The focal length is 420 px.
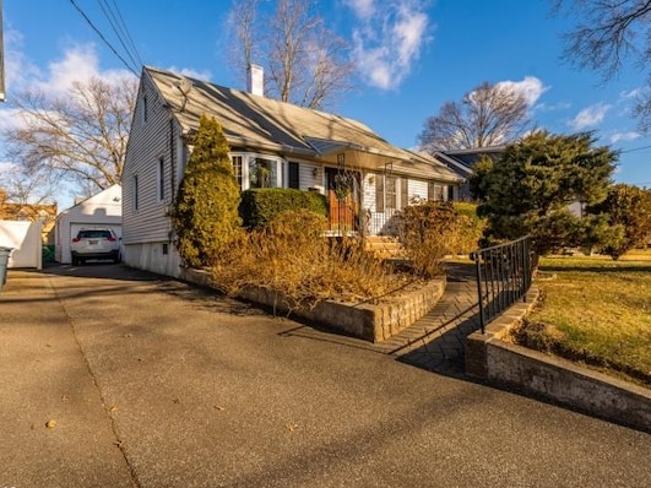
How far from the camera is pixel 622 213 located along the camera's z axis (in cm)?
1300

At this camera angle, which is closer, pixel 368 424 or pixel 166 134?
pixel 368 424

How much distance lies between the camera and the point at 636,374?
3.24m

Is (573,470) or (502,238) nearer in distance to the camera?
(573,470)

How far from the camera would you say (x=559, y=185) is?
6953mm

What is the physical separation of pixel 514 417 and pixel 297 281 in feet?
12.7

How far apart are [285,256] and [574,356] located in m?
4.53

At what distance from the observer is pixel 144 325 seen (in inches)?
237

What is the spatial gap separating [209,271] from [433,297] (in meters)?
5.38

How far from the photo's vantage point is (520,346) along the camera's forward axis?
12.8ft

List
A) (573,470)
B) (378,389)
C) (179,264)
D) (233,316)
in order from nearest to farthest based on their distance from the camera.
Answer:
(573,470) < (378,389) < (233,316) < (179,264)

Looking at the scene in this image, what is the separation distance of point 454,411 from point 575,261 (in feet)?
29.2

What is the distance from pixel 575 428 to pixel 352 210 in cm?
866

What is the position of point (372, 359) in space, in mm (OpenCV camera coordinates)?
(510, 1257, 4498)

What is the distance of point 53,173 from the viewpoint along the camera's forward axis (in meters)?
32.2

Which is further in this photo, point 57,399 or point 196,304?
point 196,304

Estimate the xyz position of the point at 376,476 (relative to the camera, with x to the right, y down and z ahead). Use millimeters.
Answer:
(308, 1379, 2460)

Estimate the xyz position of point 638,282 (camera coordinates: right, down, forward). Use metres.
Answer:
(4.87, 0.60, 6.27)

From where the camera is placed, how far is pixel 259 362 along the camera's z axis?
14.7 feet

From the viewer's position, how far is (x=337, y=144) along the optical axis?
43.2 ft

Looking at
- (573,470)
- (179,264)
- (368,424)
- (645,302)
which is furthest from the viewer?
(179,264)

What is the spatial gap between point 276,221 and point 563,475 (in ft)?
23.9

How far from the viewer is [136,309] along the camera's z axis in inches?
280
